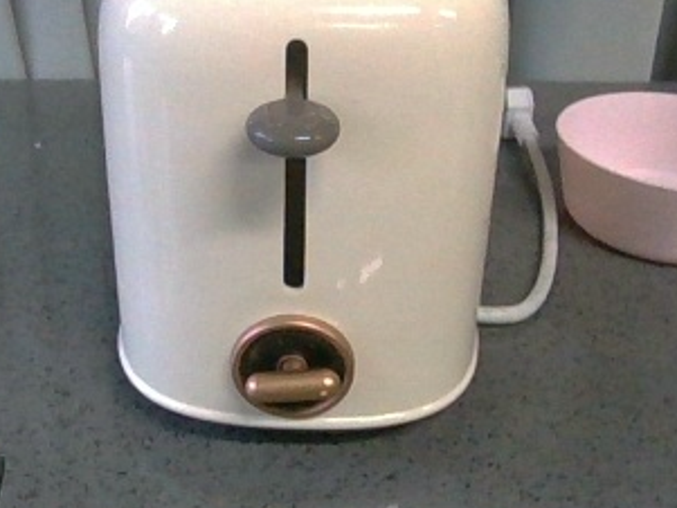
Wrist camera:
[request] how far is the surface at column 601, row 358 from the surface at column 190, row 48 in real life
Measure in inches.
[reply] 8.5 inches
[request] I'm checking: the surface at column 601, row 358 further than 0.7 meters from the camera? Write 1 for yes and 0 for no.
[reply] 0
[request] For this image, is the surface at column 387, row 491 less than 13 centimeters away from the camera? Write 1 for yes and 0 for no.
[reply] 0
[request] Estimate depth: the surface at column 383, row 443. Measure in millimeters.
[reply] 321 millimeters
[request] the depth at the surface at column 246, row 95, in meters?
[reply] 0.247 meters
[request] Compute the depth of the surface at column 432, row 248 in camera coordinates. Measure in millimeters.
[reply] 278 millimeters
